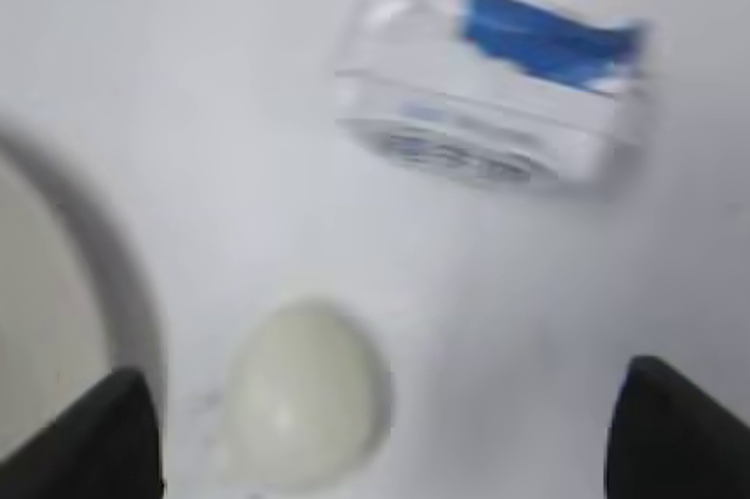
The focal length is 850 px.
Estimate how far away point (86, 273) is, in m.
0.29
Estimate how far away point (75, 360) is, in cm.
28.4
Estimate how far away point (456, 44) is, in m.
0.18
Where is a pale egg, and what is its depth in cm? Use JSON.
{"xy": [302, 393], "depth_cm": 25.6}
